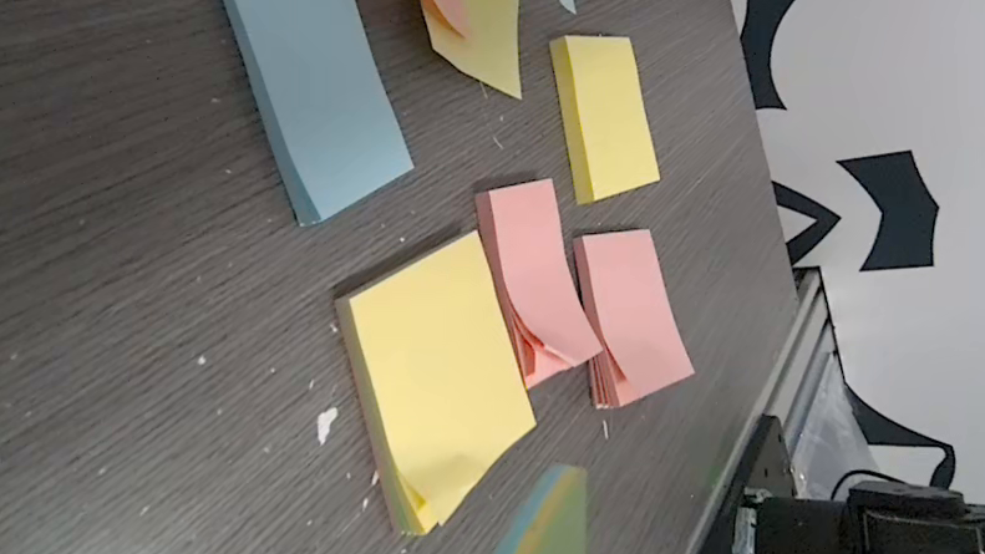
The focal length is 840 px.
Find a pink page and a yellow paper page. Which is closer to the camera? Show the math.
Pink page: at (521, 234), depth ≈ 35.0 cm
Yellow paper page: at (446, 406), depth ≈ 29.2 cm
Depths: 29.2 < 35.0
Answer: yellow paper page
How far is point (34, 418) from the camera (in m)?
0.19
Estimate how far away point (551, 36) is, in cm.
41.2
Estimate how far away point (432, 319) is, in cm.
29.5
